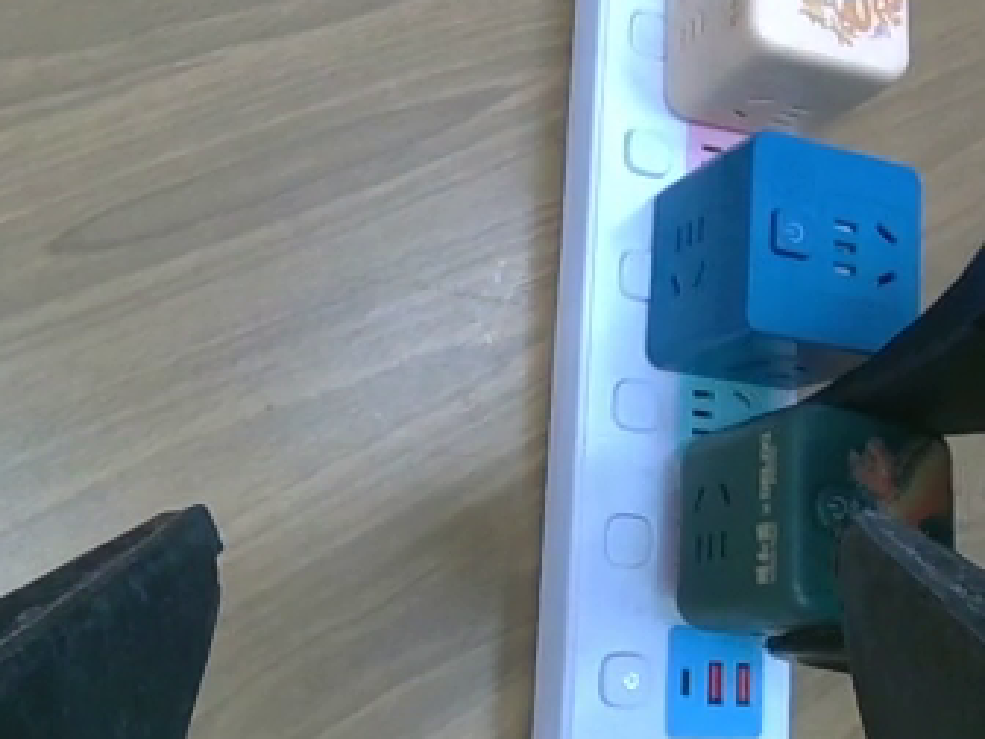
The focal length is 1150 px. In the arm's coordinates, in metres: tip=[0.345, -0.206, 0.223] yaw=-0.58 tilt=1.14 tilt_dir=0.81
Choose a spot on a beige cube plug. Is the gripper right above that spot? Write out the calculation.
Beige cube plug: pixel (787, 1)
Spot straight below the gripper: (297, 602)
Error right in the image ~ 0.117 m
Error up in the image ~ 0.169 m
Image right, in the arm's axes = (cos(yaw), sin(yaw)) = (cos(-0.58), sin(-0.58)) = (0.836, -0.548)
Image up, in the arm's axes = (-sin(yaw), cos(yaw)) = (0.548, 0.836)
Move = error right * image right + error up * image up = 0.117 * (0.836, -0.548) + 0.169 * (0.548, 0.836) = (0.190, 0.077) m
New position = tip + move = (0.345, -0.206) + (0.190, 0.077) = (0.535, -0.129) m
Length of the move = sqrt(0.190**2 + 0.077**2) = 0.205 m
Lined up (within 0.02 m)? 0.205 >= 0.02, so no
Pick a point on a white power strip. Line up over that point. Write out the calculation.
White power strip: pixel (617, 420)
Spot straight below the gripper: (297, 602)
Error right in the image ~ 0.089 m
Error up in the image ~ 0.055 m
Image right, in the arm's axes = (cos(yaw), sin(yaw)) = (cos(-0.58), sin(-0.58)) = (0.836, -0.548)
Image up, in the arm's axes = (-sin(yaw), cos(yaw)) = (0.548, 0.836)
Move = error right * image right + error up * image up = 0.089 * (0.836, -0.548) + 0.055 * (0.548, 0.836) = (0.105, -0.003) m
New position = tip + move = (0.345, -0.206) + (0.105, -0.003) = (0.450, -0.209) m
Length of the move = sqrt(0.105**2 + (-0.003)**2) = 0.105 m
Lined up to begin with (within 0.02 m)? 0.105 >= 0.02, so no
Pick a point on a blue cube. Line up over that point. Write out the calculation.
Blue cube: pixel (787, 241)
Spot straight below the gripper: (297, 602)
Error right in the image ~ 0.113 m
Error up in the image ~ 0.094 m
Image right, in the arm's axes = (cos(yaw), sin(yaw)) = (cos(-0.58), sin(-0.58)) = (0.836, -0.548)
Image up, in the arm's axes = (-sin(yaw), cos(yaw)) = (0.548, 0.836)
Move = error right * image right + error up * image up = 0.113 * (0.836, -0.548) + 0.094 * (0.548, 0.836) = (0.146, 0.017) m
New position = tip + move = (0.345, -0.206) + (0.146, 0.017) = (0.491, -0.189) m
Length of the move = sqrt(0.146**2 + 0.017**2) = 0.147 m
Lined up to begin with (within 0.02 m)? 0.147 >= 0.02, so no
